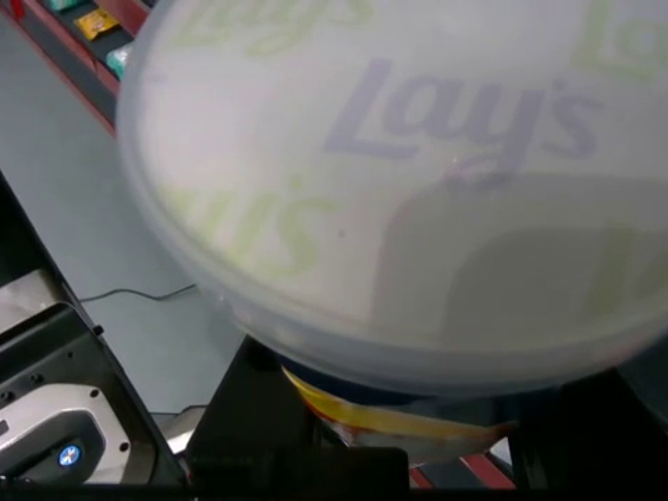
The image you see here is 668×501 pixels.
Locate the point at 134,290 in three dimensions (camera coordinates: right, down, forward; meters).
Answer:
(-0.581, 0.117, 1.382)

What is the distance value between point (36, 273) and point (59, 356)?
84mm

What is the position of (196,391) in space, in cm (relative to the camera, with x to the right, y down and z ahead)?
(-35.7, 37.2, 122.9)

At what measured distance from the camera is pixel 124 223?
1491 mm

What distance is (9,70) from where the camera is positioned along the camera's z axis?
185.4cm

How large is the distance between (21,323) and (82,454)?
0.433 ft

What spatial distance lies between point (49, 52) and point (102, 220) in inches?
29.17

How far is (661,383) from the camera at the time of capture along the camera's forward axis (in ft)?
0.860

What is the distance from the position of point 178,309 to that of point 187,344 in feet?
0.355

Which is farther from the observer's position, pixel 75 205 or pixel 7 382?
pixel 75 205

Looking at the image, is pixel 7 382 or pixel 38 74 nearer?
pixel 7 382

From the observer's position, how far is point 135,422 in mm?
385

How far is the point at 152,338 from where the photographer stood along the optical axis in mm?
1314

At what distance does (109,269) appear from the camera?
1428 millimetres

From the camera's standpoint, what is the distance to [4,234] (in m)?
0.470

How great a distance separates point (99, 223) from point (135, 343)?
43.6 centimetres

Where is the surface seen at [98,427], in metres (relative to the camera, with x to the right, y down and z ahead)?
(-0.190, 0.144, 0.384)

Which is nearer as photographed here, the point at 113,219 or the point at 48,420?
the point at 48,420

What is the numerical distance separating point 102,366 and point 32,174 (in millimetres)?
1499

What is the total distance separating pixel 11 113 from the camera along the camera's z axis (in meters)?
1.749

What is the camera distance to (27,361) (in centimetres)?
41.8
